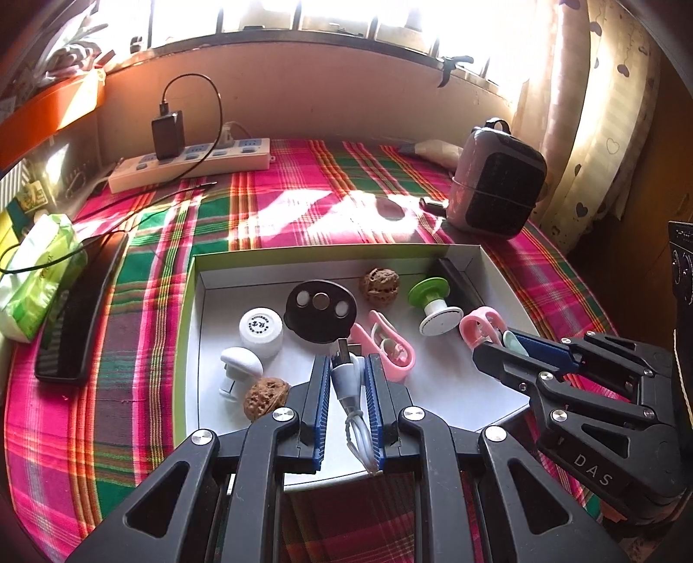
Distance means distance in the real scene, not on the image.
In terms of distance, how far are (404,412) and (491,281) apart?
18.0 cm

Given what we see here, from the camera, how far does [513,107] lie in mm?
443

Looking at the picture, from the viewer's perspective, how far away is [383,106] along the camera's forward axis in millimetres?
424

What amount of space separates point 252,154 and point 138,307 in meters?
0.242

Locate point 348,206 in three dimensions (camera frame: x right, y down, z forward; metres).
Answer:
(0.002, -0.097, 0.286)

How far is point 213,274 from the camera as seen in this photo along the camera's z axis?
17.4 cm

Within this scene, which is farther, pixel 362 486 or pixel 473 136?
pixel 473 136

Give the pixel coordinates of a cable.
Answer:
[344, 377]

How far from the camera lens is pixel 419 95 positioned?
0.411m

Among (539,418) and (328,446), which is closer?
(539,418)

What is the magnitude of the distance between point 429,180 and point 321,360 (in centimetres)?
38.0

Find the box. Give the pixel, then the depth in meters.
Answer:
(438,381), 0.167 meters

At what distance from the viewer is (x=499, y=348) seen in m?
0.124

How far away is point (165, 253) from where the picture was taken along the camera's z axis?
7.89 inches

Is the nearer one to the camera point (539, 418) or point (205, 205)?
point (539, 418)

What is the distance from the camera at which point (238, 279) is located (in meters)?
0.183

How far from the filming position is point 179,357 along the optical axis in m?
0.115

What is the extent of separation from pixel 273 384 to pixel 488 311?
4.99 inches

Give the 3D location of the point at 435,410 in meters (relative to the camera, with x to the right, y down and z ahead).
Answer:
(0.057, 0.074, 0.153)
